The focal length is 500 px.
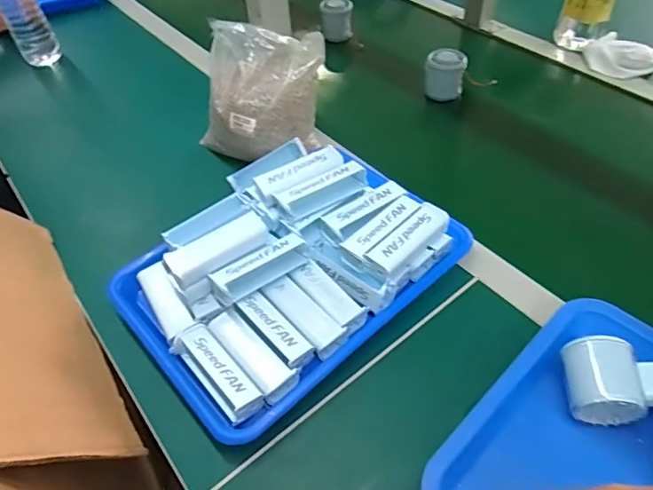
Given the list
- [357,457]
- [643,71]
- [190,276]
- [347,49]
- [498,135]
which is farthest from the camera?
[498,135]

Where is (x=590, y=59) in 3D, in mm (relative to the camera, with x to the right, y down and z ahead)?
(435, -305, 832)

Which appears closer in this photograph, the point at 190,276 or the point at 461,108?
the point at 190,276

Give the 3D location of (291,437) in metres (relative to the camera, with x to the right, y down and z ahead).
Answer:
(-0.031, 0.169, 0.445)

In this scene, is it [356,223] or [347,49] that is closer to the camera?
[356,223]

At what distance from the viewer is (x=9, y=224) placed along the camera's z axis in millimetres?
568

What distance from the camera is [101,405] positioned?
464mm

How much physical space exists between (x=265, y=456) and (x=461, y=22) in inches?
33.70

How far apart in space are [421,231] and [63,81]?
74.7 centimetres

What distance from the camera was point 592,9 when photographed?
80.8 cm

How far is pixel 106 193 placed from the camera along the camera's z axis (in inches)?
29.33

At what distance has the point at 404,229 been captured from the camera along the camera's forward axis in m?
0.528

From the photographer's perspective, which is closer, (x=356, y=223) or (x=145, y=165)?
(x=356, y=223)

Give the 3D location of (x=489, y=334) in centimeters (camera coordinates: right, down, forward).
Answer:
(16.4, 9.0, 50.8)

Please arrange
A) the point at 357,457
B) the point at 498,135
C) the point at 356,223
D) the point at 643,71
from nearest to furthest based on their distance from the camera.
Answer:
1. the point at 357,457
2. the point at 356,223
3. the point at 643,71
4. the point at 498,135

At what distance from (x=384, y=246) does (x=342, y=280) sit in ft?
0.188

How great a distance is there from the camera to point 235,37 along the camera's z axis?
2.105 feet

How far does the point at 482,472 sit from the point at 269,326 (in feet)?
0.745

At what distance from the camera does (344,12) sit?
898mm

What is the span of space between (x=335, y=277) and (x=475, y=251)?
0.520ft

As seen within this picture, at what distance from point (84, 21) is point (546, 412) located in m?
1.132

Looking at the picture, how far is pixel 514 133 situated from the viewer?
1030mm

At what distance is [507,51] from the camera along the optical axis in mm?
960
